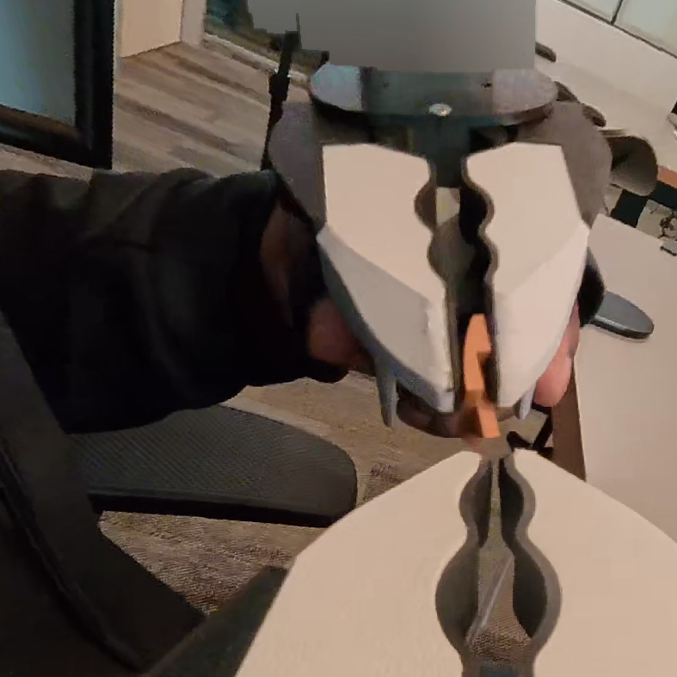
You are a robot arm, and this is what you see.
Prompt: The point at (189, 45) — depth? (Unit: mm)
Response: Roughly 4322 millimeters.

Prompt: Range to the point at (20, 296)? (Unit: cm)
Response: Its depth is about 33.1 centimeters.

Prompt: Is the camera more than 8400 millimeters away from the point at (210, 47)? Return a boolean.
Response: False

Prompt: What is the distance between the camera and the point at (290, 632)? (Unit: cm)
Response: The camera is 8.2 centimeters from the point at (290, 632).

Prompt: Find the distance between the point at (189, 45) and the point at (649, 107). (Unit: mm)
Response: Roughly 2570 millimeters in a straight line.

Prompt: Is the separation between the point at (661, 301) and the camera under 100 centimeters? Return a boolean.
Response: True

